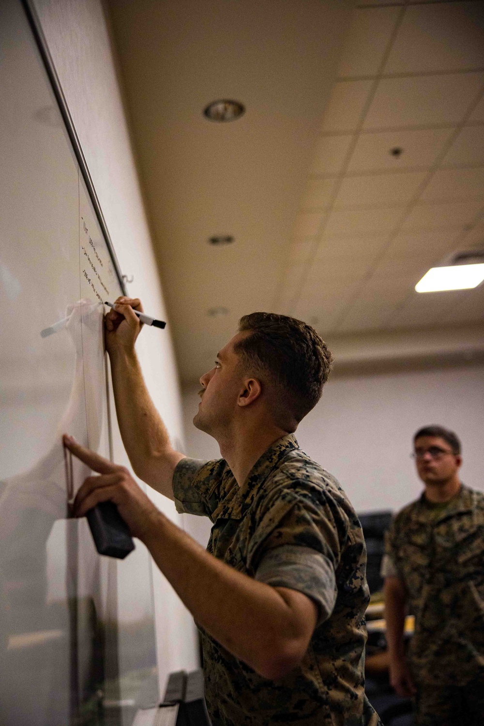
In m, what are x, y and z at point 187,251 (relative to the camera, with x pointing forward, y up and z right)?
(3.78, 0.71, -0.35)

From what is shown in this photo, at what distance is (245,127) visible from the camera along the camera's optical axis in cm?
256

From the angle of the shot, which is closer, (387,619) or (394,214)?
(387,619)

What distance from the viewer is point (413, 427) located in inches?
277

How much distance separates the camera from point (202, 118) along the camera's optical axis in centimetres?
249

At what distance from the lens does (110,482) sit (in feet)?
2.40

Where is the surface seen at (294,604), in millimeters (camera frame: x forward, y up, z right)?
(699, -288, 63)

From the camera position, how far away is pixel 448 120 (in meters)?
2.93

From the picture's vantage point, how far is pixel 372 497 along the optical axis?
6.82 metres

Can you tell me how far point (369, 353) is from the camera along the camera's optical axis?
6.80 meters

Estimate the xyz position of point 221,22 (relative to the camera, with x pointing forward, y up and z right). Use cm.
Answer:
(196, 114, -7)

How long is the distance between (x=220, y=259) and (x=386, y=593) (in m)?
2.28

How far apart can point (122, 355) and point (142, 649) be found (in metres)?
0.60

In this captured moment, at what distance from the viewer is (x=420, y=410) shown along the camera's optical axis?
709 centimetres

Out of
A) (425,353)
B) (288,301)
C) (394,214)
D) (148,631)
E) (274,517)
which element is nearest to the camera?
(274,517)

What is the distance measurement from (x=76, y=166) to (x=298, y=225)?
3.27 metres

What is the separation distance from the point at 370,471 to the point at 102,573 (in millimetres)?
6352

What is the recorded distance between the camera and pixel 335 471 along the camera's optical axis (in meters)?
6.85

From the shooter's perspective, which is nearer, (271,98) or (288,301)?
(271,98)

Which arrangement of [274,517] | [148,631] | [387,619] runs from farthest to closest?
[387,619] → [148,631] → [274,517]

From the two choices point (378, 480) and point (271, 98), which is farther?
point (378, 480)

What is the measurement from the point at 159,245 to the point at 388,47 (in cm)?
174

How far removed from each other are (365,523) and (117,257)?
4814mm
